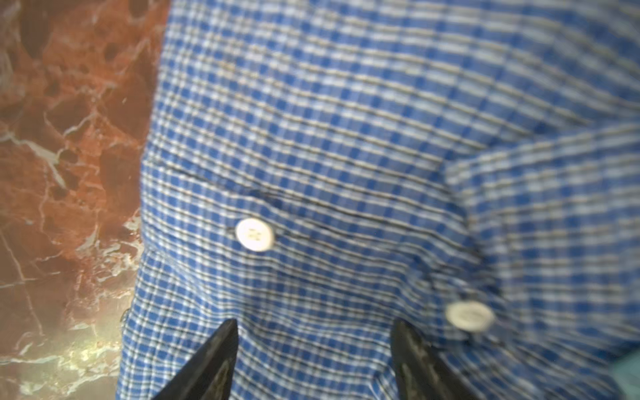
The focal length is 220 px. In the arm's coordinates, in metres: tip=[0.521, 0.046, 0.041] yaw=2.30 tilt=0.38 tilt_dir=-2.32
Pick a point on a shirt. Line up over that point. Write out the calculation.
Shirt: at (346, 121)
Going straight down, the gripper lands at: (315, 329)
Error right in the image ≈ 0.011 m
Error up in the image ≈ 0.076 m
Image right, in the arm's axes = (cos(yaw), sin(yaw)) = (cos(2.30), sin(2.30)) = (-0.666, 0.746)
Image up, in the arm's axes = (-sin(yaw), cos(yaw)) = (-0.746, -0.666)
Move = error right × image right + error up × image up = 0.011 × (-0.666, 0.746) + 0.076 × (-0.746, -0.666) = (-0.064, -0.042) m
Goal = tip + move = (0.521, 0.046) + (-0.064, -0.042) = (0.457, 0.004) m
Length of the move = √((-0.064)² + (-0.042)²) = 0.077 m
Lined up before moving (within 0.02 m)? 0.077 ≥ 0.02, so no
